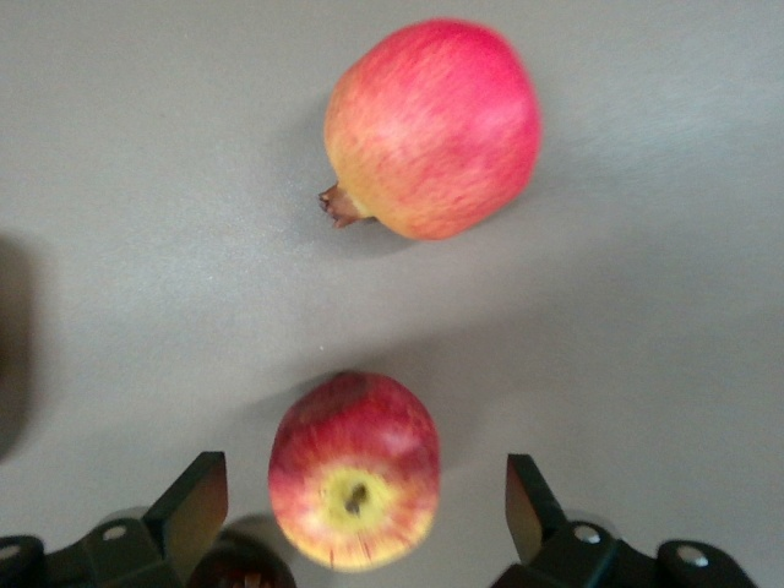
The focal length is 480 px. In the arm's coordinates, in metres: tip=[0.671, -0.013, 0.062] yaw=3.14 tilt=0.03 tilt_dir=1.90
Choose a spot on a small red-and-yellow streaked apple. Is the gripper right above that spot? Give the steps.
Small red-and-yellow streaked apple: pixel (357, 471)
Spot straight below the gripper: (366, 473)
Gap right in the image: about -0.003 m
Gap up in the image: about 0.001 m
Image right, in the arm's axes = (cos(yaw), sin(yaw)) = (cos(3.14), sin(3.14)) = (-1.000, 0.002)
Image up, in the arm's axes = (-sin(yaw), cos(yaw)) = (-0.002, -1.000)
Move = gap right * image right + gap up * image up = -0.003 * (-1.000, 0.002) + 0.001 * (-0.002, -1.000) = (0.003, -0.001) m
New position = tip + move = (0.671, -0.013) + (0.003, -0.001) = (0.674, -0.014) m
Length of the move = sqrt(0.003^2 + (-0.001)^2) = 0.003 m
Lined up (within 0.02 m)? 0.003 < 0.02, so yes
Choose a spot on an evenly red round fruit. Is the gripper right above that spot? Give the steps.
Evenly red round fruit: pixel (431, 126)
Spot straight below the gripper: (366, 473)
Gap right in the image: about 0.024 m
Gap up in the image: about 0.116 m
Image right, in the arm's axes = (cos(yaw), sin(yaw)) = (cos(3.14), sin(3.14)) = (-1.000, 0.002)
Image up, in the arm's axes = (-sin(yaw), cos(yaw)) = (-0.002, -1.000)
Move = gap right * image right + gap up * image up = 0.024 * (-1.000, 0.002) + 0.116 * (-0.002, -1.000) = (-0.024, -0.116) m
New position = tip + move = (0.671, -0.013) + (-0.024, -0.116) = (0.647, -0.129) m
Length of the move = sqrt((-0.024)^2 + (-0.116)^2) = 0.118 m
Lined up (within 0.02 m)? 0.118 >= 0.02, so no
